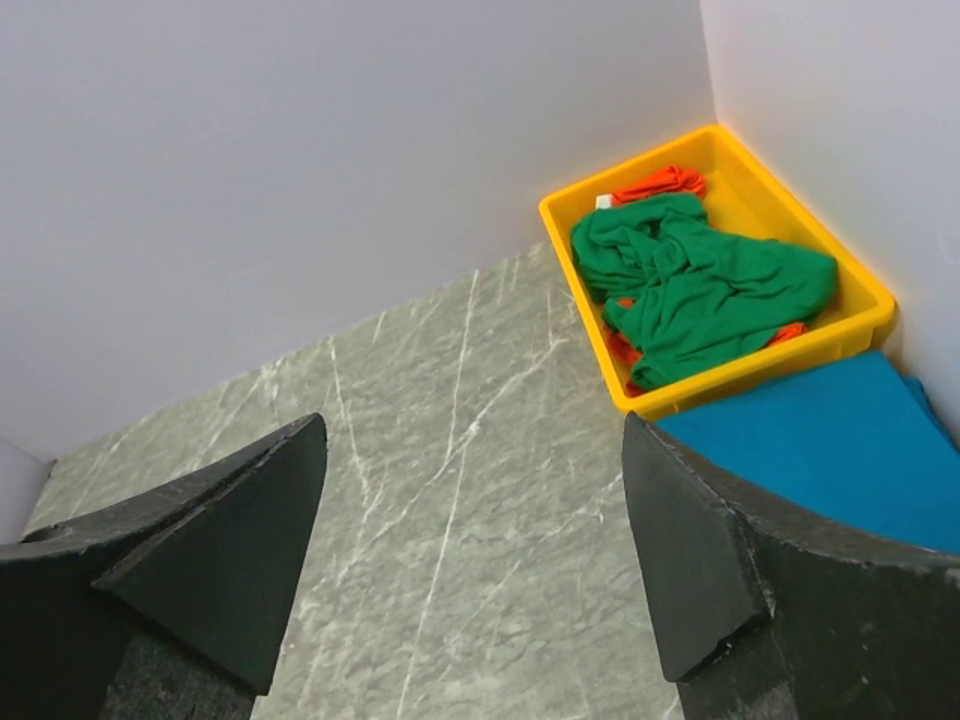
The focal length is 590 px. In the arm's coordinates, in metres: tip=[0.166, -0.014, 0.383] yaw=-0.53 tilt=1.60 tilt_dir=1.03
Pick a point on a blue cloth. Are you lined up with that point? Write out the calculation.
Blue cloth: at (845, 438)
Going straight down, the gripper lands at: (702, 715)
Error right in the image: about 0.155 m
Error up in the image: about 0.181 m
Image right, in the arm's axes = (cos(yaw), sin(yaw)) = (cos(-0.53), sin(-0.53)) = (0.863, -0.506)
Image up, in the arm's axes = (-sin(yaw), cos(yaw)) = (0.506, 0.863)
Move = error right * image right + error up * image up = 0.155 * (0.863, -0.506) + 0.181 * (0.506, 0.863) = (0.225, 0.078) m
Goal = tip + move = (0.166, -0.014) + (0.225, 0.078) = (0.391, 0.064) m
Length of the move = sqrt(0.225^2 + 0.078^2) = 0.238 m
Lined up (within 0.02 m)? 0.238 >= 0.02, so no
